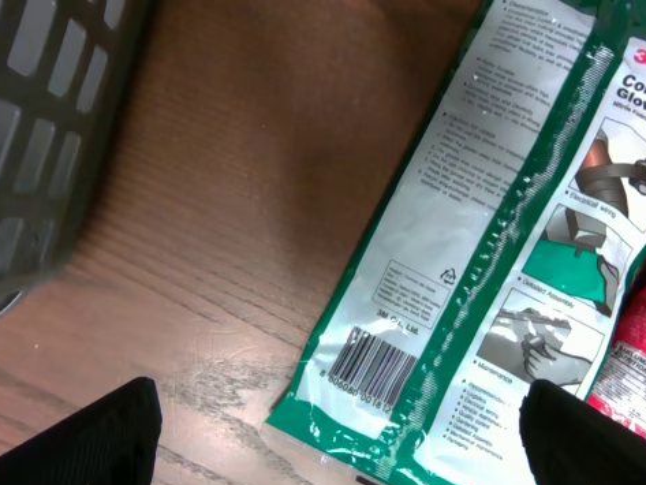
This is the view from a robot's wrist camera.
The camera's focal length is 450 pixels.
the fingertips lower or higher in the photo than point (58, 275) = lower
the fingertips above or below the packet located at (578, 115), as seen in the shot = below
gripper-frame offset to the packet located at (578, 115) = right by 11.8 centimeters, up by 3.5 centimeters, forward by 15.1 centimeters
